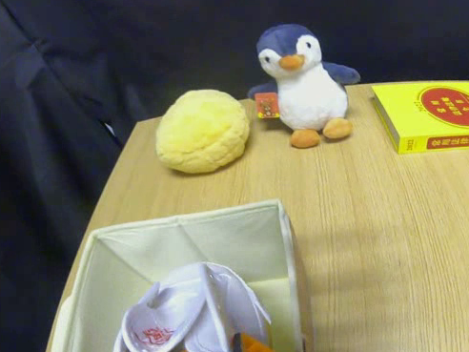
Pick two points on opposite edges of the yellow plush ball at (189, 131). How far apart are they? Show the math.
True size ≈ 14.6 cm
Endpoints: (156, 131), (248, 131)
Apparent size = 248 - 156 = 92 px
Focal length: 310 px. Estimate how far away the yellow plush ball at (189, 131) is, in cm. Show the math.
Distance = focal length * true size / apparent size = 310 * 14.6 / 92 = 49.2 cm
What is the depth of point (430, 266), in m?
0.308
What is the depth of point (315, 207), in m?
0.421
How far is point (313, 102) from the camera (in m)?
0.444
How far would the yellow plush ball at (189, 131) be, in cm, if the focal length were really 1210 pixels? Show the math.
Distance = focal length * true size / apparent size = 1210 * 14.6 / 92 = 192.0 cm
